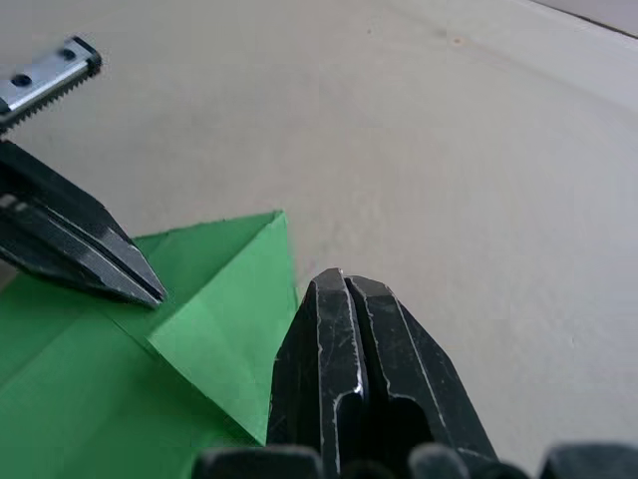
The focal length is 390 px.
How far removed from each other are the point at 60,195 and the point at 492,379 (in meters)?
0.158

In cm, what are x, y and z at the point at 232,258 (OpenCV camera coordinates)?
(-2.9, 0.8, 13.3)

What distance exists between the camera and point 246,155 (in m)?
0.182

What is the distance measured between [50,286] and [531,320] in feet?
0.566

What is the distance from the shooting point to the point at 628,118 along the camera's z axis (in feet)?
0.571

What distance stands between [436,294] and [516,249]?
0.037 m

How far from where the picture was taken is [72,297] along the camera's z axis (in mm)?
138

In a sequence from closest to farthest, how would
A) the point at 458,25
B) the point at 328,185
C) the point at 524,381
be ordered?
the point at 524,381 < the point at 328,185 < the point at 458,25

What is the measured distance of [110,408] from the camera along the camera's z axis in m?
0.115

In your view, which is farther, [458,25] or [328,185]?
[458,25]

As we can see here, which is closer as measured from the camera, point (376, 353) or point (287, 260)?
point (376, 353)

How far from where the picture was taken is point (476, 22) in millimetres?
213

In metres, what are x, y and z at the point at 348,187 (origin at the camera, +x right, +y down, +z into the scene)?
(0.013, -0.021, 0.169)

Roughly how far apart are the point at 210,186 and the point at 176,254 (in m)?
0.042

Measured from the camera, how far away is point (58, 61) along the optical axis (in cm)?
14.1

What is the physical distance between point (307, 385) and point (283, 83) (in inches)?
7.02

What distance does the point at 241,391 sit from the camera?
108 mm

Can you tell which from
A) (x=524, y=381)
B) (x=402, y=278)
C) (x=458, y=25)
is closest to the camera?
(x=524, y=381)

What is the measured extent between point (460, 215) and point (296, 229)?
0.219 ft

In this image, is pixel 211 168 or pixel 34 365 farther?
pixel 211 168

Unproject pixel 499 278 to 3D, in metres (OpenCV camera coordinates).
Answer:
(0.067, 0.016, 0.143)

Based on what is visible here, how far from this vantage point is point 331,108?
0.193m

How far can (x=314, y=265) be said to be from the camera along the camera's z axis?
0.489ft
